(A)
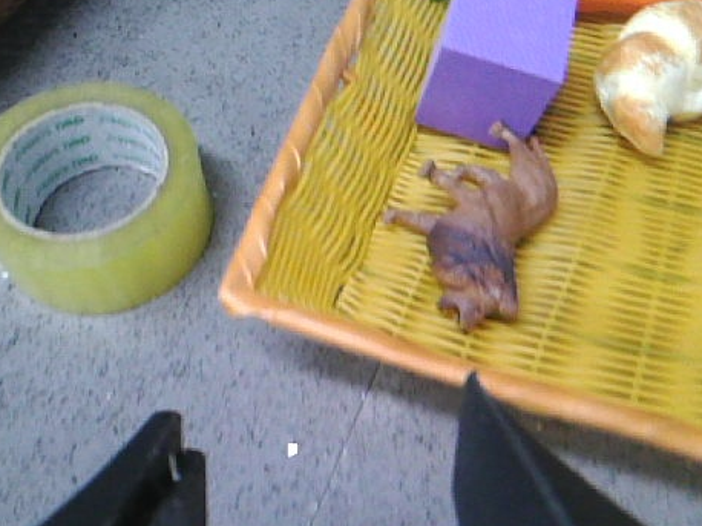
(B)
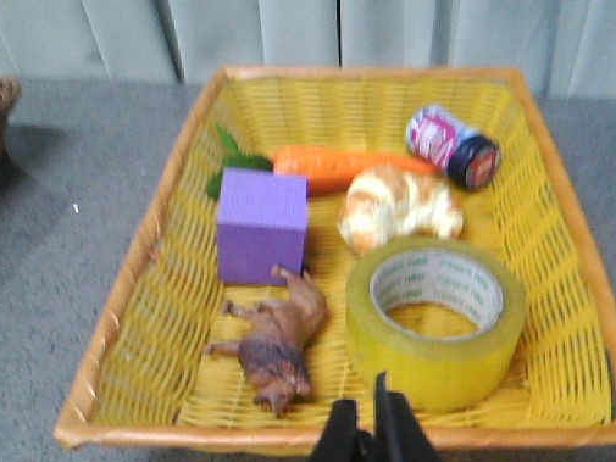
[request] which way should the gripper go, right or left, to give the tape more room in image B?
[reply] left
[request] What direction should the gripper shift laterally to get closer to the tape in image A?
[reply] left
